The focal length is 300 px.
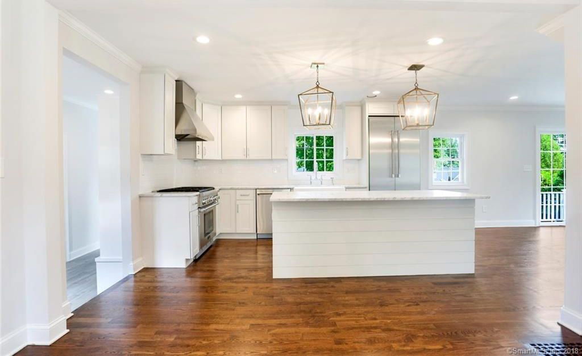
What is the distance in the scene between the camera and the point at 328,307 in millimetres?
2555

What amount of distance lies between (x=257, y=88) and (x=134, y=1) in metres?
2.71

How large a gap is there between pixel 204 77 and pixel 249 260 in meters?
2.56

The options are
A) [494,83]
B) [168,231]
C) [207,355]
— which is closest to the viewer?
[207,355]

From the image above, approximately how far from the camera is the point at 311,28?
2.69 metres

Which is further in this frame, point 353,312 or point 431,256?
point 431,256

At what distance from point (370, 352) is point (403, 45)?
111 inches

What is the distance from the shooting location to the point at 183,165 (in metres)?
5.14

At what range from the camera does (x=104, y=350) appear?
1.99m

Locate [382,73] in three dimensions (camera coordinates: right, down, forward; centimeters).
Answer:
(122, -138, 395)

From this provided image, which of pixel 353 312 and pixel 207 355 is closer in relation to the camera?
pixel 207 355

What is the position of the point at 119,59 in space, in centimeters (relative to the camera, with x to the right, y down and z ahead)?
(-186, -127, 322)

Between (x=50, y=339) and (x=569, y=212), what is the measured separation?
3.83m

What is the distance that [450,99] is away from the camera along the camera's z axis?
5414 mm

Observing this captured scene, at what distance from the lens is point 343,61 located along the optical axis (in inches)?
137

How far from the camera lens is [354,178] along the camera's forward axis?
5961 millimetres

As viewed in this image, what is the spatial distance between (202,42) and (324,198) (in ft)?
6.52

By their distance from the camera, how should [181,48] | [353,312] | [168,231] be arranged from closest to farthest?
[353,312]
[181,48]
[168,231]

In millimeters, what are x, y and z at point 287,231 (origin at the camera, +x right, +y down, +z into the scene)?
(-41, 586, 3285)

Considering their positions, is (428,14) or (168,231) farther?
(168,231)

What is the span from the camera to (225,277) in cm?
335

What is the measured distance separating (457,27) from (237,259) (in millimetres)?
3603

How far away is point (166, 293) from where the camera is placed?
9.61 ft
